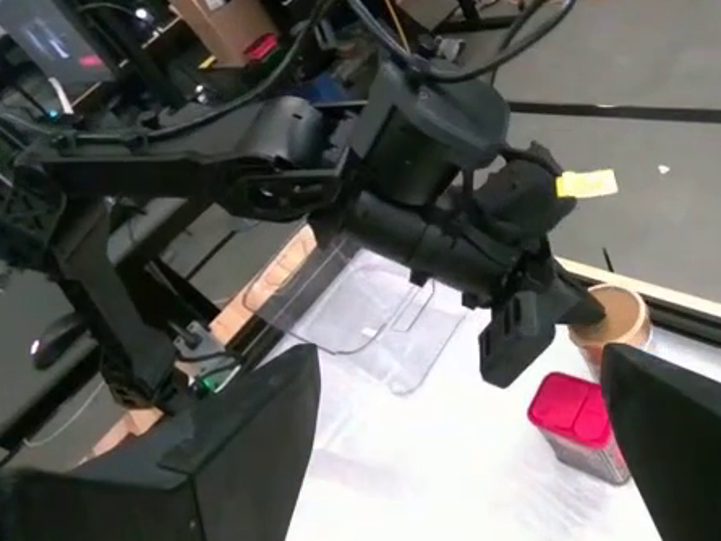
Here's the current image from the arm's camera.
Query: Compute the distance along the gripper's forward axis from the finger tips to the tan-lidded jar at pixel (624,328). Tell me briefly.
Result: 25.7 centimetres from the fingertips.
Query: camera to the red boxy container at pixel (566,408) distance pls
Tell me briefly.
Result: Depth: 39.7 centimetres.
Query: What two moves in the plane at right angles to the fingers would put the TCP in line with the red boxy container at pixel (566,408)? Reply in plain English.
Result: Needs 10.2 centimetres right and 17.8 centimetres down to point at the red boxy container at pixel (566,408).
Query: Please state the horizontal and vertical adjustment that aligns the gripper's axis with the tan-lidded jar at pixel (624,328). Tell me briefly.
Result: Move the gripper 14.4 centimetres right and 11.8 centimetres down.
